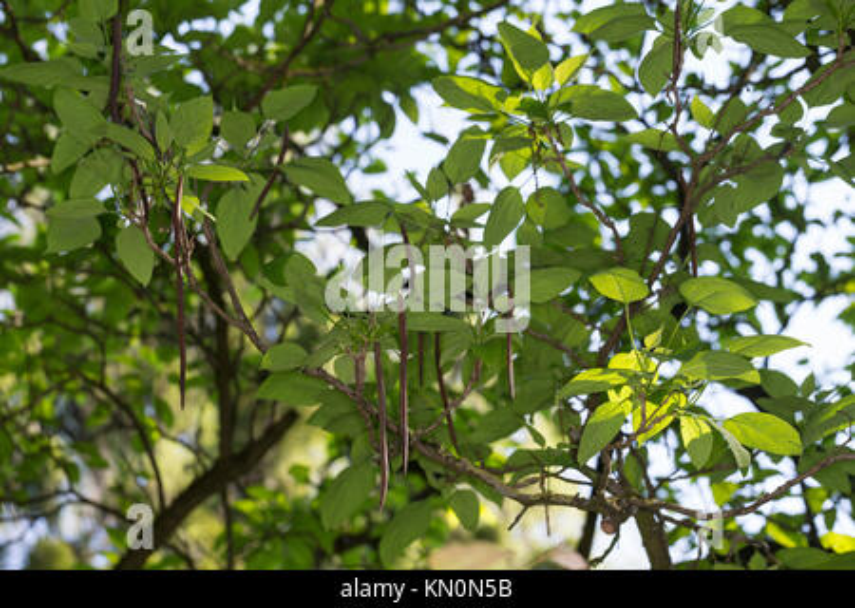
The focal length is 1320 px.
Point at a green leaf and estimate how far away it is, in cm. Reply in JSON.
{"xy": [760, 344], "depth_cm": 166.0}
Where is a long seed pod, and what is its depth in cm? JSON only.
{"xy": [405, 354], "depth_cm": 165.8}
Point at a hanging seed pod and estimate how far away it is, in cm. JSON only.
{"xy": [179, 284], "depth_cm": 163.7}
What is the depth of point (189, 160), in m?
1.72
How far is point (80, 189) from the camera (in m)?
1.82
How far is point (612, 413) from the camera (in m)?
1.71
